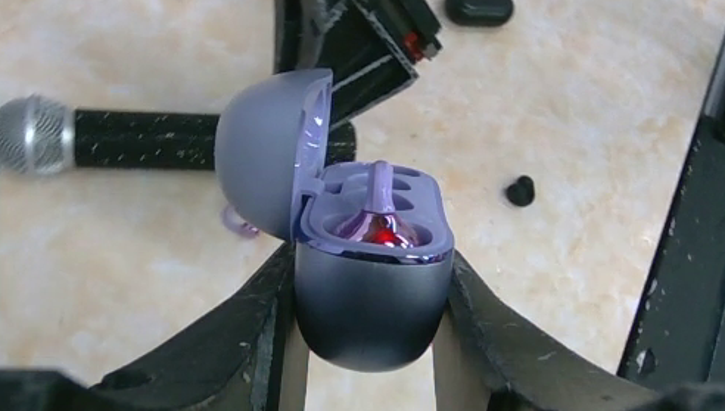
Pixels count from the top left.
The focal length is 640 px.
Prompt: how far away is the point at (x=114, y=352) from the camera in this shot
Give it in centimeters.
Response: 38.7 centimeters

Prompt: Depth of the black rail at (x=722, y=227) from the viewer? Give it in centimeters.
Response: 55.4 centimeters

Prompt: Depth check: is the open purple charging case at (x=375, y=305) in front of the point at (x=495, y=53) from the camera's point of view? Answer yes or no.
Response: Yes

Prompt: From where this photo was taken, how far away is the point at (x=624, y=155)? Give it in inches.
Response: 22.1 inches

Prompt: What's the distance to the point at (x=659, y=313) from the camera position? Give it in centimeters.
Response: 50.3 centimeters

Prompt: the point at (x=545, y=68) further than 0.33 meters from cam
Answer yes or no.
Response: Yes

